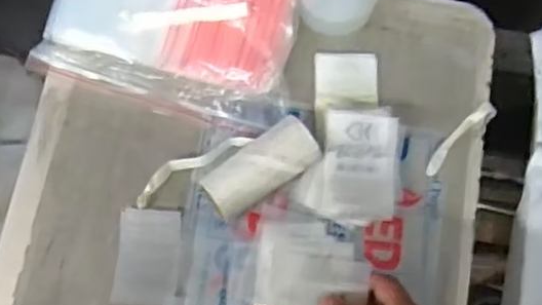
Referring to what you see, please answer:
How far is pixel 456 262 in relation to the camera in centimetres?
55.1

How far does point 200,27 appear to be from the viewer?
56.9cm

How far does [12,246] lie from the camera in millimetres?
549

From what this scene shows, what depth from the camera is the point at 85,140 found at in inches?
22.49

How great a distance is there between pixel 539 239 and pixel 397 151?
145mm

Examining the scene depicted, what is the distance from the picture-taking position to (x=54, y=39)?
1.917 ft

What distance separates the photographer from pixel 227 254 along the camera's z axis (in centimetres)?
55.1

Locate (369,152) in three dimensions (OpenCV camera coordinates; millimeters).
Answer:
(86, 0, 556)

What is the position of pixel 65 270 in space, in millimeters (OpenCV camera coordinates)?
(-180, 103, 548)

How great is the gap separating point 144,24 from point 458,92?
0.294 m

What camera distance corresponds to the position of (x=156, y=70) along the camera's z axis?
56.6 centimetres

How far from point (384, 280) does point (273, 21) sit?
9.76 inches

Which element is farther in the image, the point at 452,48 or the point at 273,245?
the point at 452,48

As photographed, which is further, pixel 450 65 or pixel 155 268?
pixel 450 65

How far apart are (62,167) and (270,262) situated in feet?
0.677

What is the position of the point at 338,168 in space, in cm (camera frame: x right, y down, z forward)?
(5.8, 1.4, 55.0)

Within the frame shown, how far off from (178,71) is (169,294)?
0.642 feet

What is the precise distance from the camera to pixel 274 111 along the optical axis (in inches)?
22.78

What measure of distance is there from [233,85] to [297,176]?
0.098m

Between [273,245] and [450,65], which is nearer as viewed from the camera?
[273,245]

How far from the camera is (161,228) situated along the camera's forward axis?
549 mm
